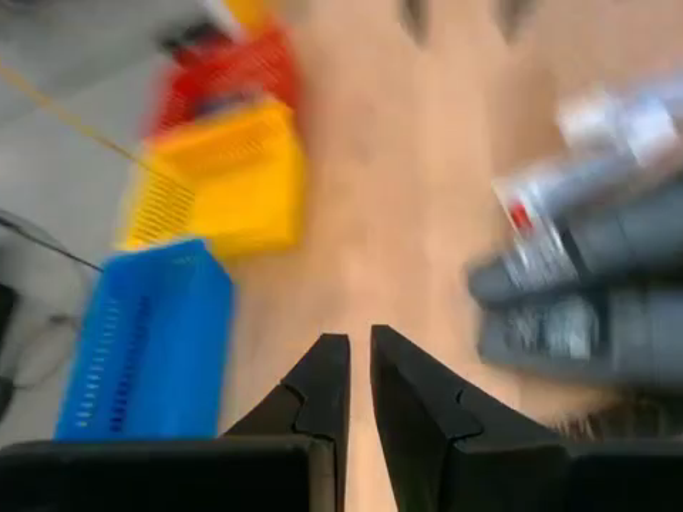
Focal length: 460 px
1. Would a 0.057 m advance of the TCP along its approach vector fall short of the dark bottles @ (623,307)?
Yes
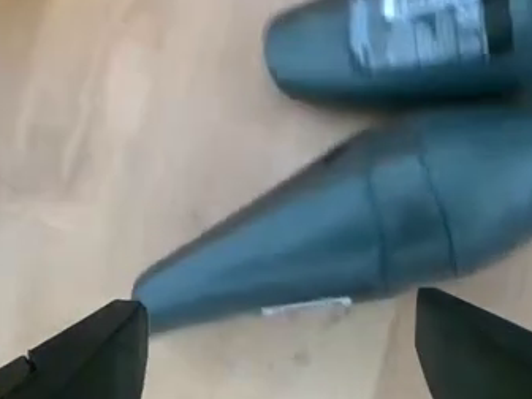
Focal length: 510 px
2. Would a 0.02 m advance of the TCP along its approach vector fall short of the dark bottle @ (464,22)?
Yes
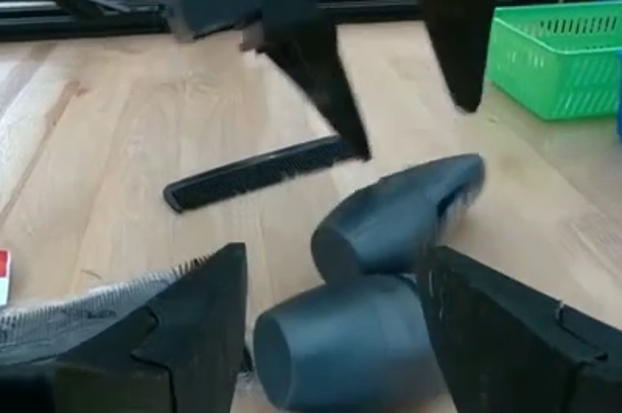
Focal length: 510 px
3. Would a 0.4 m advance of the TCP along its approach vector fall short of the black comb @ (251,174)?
No
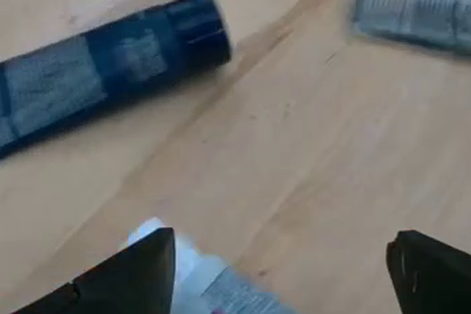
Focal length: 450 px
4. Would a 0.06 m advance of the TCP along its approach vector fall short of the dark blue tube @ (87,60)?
Yes
